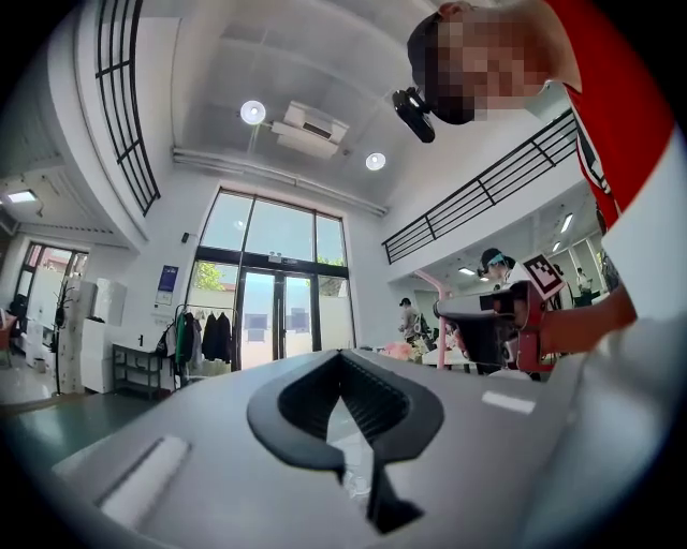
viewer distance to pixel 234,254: 2.92 metres.
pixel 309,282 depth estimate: 3.71 metres.
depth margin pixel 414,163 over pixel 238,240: 1.01 metres.
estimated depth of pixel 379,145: 4.01 metres.
